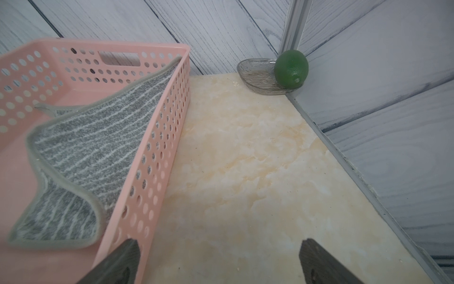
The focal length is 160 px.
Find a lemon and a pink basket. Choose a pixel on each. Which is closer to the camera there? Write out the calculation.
Lemon: pixel (292, 65), depth ≈ 30.9 cm
Pink basket: pixel (55, 71), depth ≈ 25.8 cm
Depths: 25.8 < 30.9
Closer: pink basket
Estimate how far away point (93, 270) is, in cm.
6.9
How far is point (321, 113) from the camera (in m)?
0.322
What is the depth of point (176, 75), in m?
0.188
